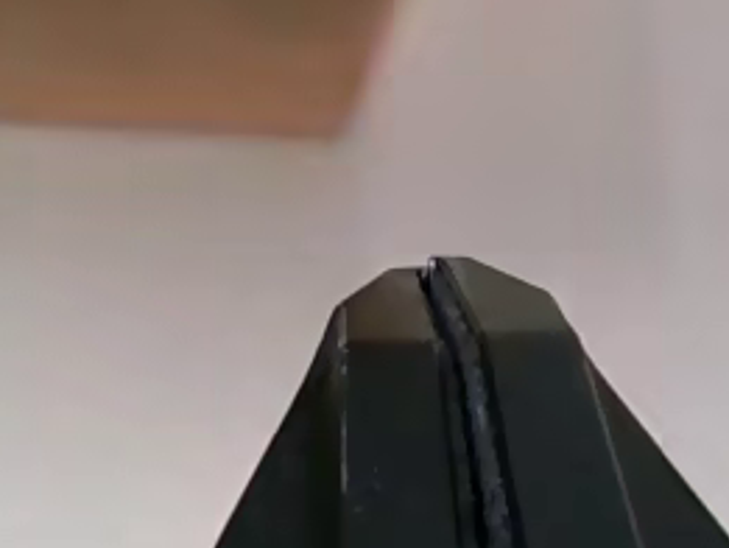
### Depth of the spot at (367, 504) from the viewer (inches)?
2.5 inches

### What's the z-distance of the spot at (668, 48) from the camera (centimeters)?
15.8 centimeters

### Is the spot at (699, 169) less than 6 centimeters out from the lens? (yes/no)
No

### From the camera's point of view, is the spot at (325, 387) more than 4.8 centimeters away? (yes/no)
Yes

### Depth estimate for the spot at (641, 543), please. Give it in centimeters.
6.2 centimeters

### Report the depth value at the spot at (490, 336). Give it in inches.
2.9 inches

